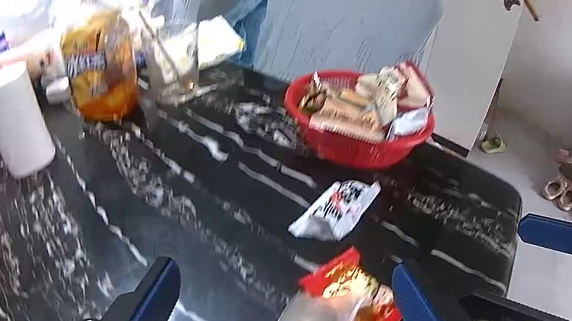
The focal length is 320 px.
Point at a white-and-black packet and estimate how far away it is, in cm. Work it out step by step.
Pixel: (332, 210)
Edges: (310, 238), (365, 183)
Apparent size = √((365 − 310)² + (238 − 183)²) = 78 px
True size ≈ 7.2 cm
Depth = focal length × true size ÷ apparent size = 320 × 7.2 ÷ 78 = 29.5 cm
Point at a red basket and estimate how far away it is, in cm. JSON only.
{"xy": [359, 149], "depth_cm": 31.7}
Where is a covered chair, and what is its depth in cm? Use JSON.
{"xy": [348, 26], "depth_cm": 66.4}
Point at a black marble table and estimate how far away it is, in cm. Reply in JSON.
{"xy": [190, 220], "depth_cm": 29.4}
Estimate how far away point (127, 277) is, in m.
0.24
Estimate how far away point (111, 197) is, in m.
0.31
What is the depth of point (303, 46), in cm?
72.3
